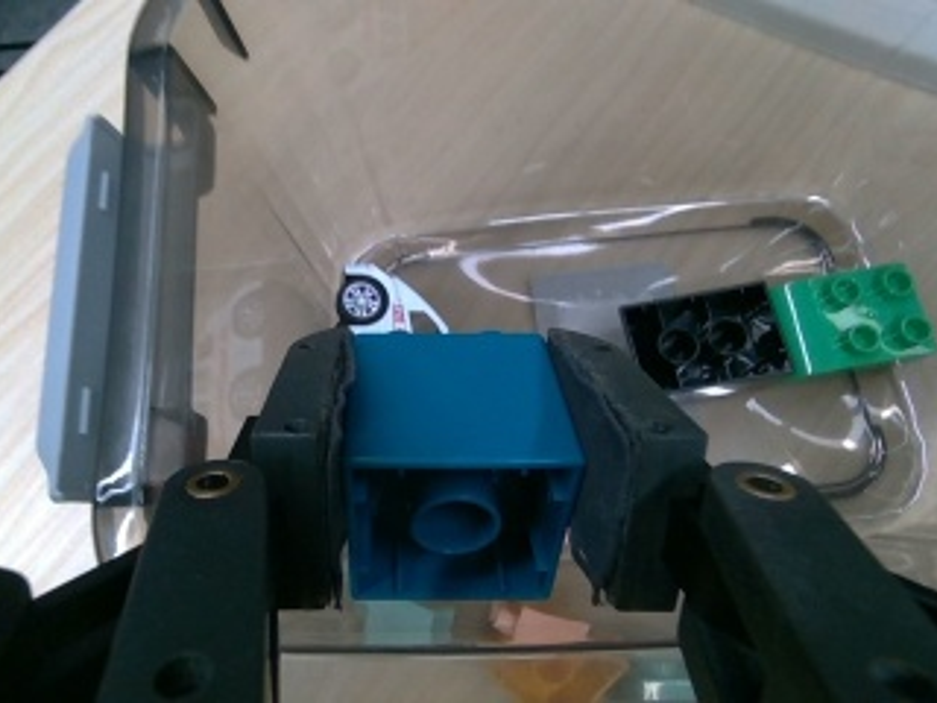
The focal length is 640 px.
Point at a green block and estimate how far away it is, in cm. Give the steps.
Pixel: (856, 317)
Edge pixels: (782, 332), (920, 307)
Span in the image = √((920 − 782)² + (332 − 307)²) = 140 px
True span ≈ 4.5 cm
Depth = focal length × true span ÷ span in the image = 640 × 4.5 ÷ 140 = 20.6 cm
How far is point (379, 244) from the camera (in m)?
0.257
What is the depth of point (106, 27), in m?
0.313
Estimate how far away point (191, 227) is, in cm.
14.0
